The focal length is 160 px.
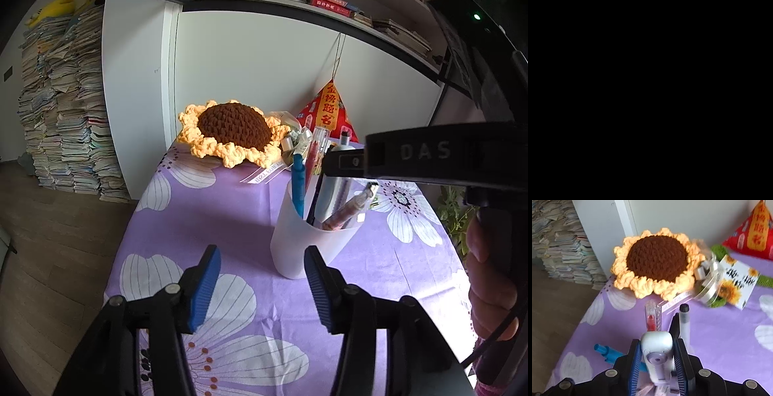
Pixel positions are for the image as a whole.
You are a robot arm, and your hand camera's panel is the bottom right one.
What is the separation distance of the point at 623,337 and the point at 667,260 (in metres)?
0.165

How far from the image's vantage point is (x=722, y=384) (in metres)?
0.064

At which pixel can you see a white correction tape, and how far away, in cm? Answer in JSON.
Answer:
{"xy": [658, 353], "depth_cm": 10.7}

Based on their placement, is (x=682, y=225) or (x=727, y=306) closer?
(x=727, y=306)

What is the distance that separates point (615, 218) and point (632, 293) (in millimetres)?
404

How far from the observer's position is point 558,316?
1.064 m

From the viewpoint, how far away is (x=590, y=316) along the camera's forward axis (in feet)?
1.056

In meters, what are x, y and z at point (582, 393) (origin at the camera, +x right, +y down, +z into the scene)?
(-0.037, 0.049, 0.064)

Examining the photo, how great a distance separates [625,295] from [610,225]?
16.55 inches

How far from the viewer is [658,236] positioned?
32.2cm

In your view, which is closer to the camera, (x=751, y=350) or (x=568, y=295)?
(x=751, y=350)

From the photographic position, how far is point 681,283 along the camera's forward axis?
29.4 centimetres

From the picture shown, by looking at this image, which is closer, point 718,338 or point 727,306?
point 718,338

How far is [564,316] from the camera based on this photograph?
1045 mm

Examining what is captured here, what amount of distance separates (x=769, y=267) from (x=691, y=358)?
1.204 feet

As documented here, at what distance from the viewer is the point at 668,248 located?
0.973 feet

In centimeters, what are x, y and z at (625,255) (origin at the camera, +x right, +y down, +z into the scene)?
(-6.2, -9.8, 34.8)

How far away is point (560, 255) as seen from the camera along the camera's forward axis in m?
1.073
